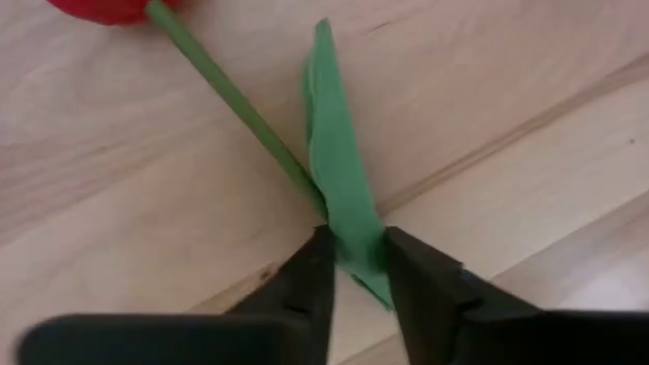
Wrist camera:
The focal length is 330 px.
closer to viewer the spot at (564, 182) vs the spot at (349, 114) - the spot at (349, 114)
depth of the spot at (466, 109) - 11.0 centimetres
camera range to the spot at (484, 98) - 11.0 centimetres
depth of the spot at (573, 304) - 13.6 centimetres
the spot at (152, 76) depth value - 9.8 centimetres
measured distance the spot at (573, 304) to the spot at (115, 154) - 18.1 centimetres
